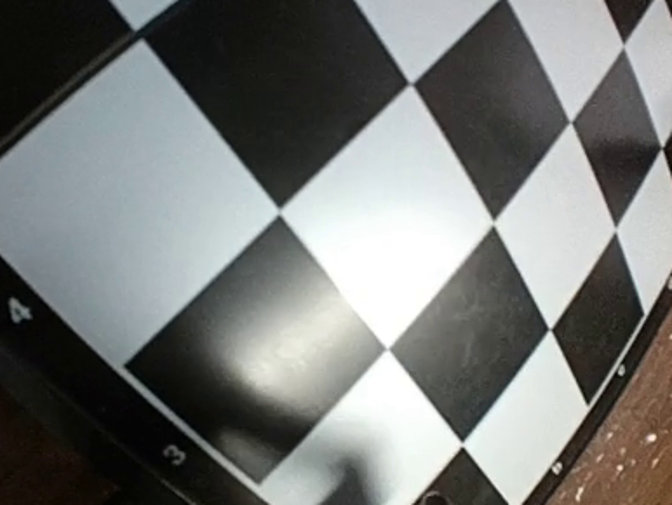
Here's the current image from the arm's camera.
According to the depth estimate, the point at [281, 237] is 8.5 centimetres from the camera.
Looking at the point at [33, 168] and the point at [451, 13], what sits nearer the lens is the point at [33, 168].
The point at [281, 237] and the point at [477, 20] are 5.5 centimetres apart.
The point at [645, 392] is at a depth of 18.8 centimetres.
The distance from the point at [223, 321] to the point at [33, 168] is 3.4 centimetres.
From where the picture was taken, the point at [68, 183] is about 6.9 centimetres away.
